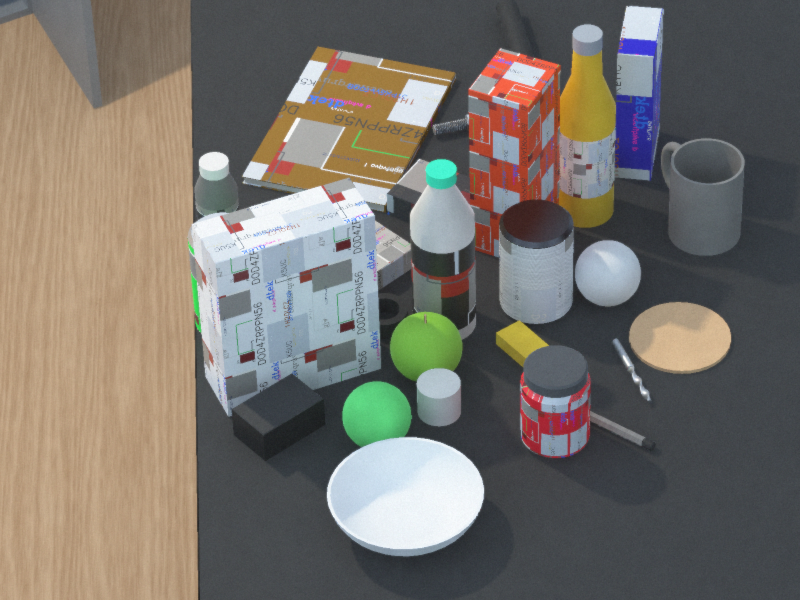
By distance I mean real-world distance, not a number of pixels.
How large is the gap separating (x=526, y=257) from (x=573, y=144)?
164 mm

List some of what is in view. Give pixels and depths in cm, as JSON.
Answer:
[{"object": "coaster", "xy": [680, 337], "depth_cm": 325.9}, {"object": "cylinder", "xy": [439, 397], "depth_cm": 315.5}]

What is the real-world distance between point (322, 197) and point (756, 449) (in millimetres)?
485

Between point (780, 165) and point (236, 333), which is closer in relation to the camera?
point (236, 333)

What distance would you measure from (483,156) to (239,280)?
1.084 ft

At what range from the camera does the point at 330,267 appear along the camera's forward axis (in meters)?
3.126

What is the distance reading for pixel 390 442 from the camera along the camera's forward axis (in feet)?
10.204

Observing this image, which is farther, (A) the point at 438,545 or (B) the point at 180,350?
(B) the point at 180,350

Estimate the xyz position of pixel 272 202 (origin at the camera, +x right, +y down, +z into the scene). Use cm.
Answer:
(-12.2, -9.4, 312.5)

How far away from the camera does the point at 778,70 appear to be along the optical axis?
3.583 m

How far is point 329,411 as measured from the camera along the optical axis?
319.8 centimetres

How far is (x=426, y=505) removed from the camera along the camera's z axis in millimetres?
3093

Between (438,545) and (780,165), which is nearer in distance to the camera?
(438,545)

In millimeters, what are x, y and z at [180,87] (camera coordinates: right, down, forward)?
(-332, -321, 4919)

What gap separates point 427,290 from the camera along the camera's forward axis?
10.582 feet

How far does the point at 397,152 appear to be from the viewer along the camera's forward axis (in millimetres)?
3478

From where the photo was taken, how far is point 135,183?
4753 millimetres

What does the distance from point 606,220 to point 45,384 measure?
126.9 cm
